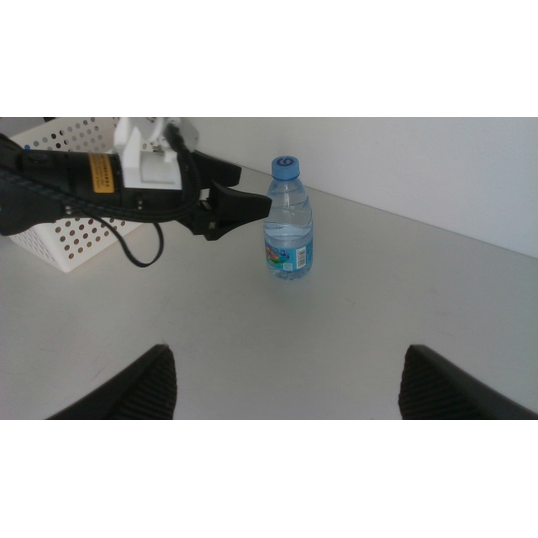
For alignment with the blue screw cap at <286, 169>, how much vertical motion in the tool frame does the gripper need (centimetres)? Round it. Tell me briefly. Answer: Should be 3 centimeters up.
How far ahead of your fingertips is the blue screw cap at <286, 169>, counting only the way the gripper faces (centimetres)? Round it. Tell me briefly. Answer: The blue screw cap at <286, 169> is 34 centimeters ahead.
